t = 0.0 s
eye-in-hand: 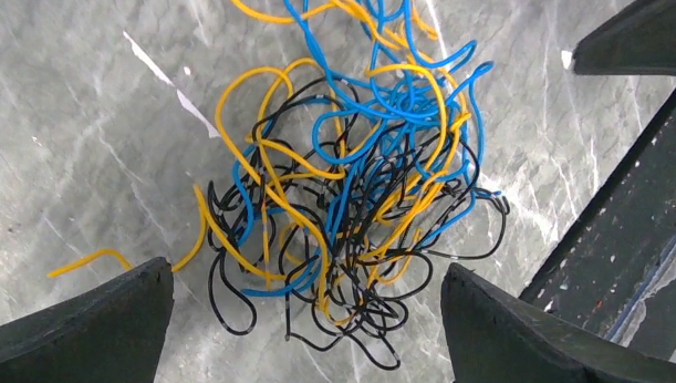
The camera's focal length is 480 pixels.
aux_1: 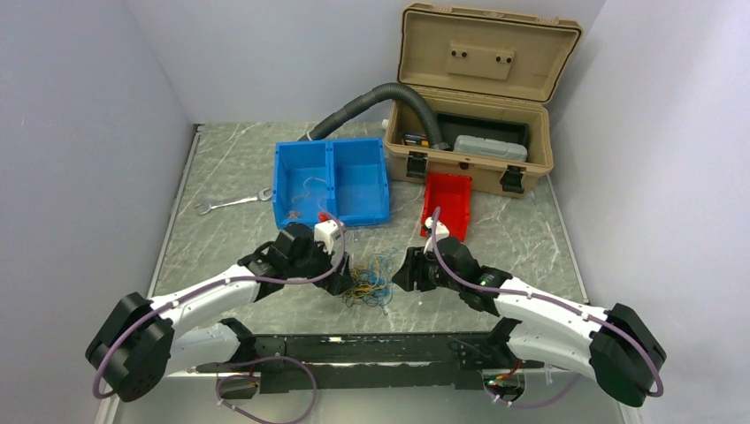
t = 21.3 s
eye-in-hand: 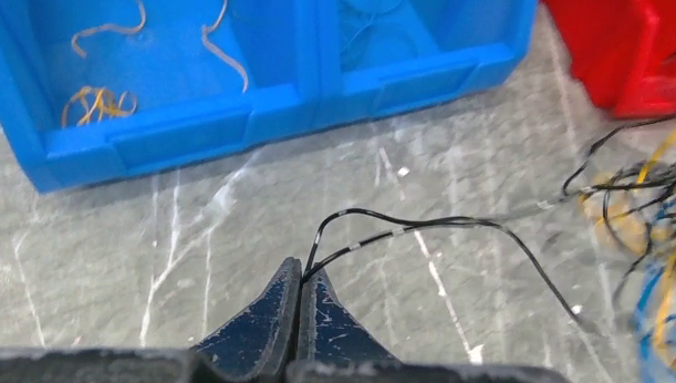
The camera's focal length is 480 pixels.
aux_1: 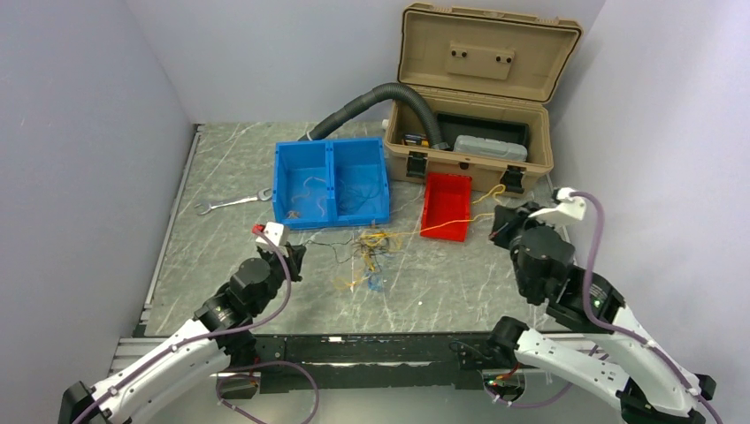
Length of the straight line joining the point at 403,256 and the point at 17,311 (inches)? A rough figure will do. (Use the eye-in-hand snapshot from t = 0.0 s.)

6in

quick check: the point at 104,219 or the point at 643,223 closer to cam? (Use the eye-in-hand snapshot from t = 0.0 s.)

the point at 104,219

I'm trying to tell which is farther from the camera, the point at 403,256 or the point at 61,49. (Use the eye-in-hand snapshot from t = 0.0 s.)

the point at 403,256

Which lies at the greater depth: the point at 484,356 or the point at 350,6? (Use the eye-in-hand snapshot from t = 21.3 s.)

the point at 350,6

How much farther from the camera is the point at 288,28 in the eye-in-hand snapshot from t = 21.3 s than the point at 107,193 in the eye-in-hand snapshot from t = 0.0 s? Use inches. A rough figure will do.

3in

